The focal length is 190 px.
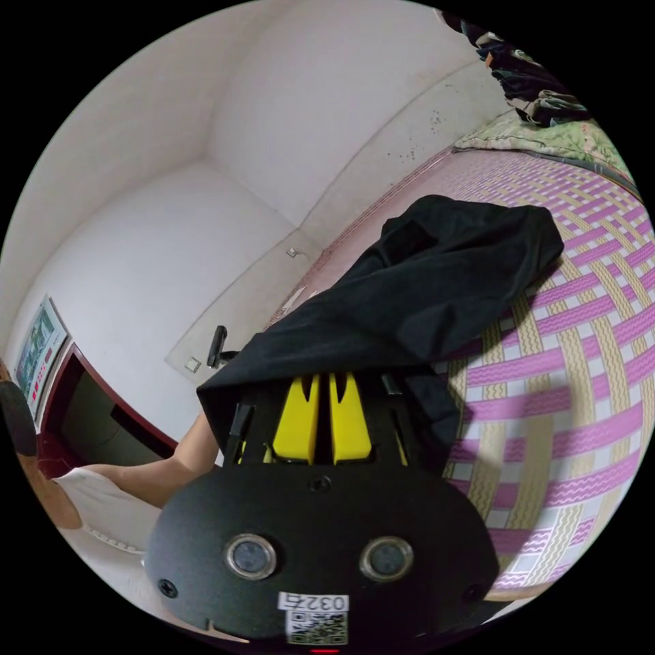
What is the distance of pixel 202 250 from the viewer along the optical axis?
153.3cm

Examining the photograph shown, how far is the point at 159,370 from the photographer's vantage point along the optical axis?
1.139 metres

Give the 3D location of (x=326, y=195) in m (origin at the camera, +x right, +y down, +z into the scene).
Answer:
(-0.003, -1.441, 1.698)

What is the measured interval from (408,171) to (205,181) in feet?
7.486

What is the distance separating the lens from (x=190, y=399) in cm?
123.3

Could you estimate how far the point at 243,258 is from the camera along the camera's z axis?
1.754m

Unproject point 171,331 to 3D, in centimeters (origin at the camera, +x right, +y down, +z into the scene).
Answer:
(-127.2, -2.3, 126.9)

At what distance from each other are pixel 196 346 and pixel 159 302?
516mm

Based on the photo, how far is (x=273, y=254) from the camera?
1929mm

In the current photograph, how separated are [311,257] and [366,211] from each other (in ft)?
2.693

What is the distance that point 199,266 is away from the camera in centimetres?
149.9

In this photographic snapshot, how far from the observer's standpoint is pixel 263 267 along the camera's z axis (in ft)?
6.064

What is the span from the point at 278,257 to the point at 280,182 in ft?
2.938

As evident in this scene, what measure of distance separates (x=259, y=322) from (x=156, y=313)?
36.96 inches

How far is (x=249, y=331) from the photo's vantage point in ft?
5.420

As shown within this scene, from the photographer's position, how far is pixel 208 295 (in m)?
1.511

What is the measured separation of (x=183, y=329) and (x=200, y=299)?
0.987 ft

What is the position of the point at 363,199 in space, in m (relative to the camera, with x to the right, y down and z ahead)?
(0.358, -1.317, 1.595)
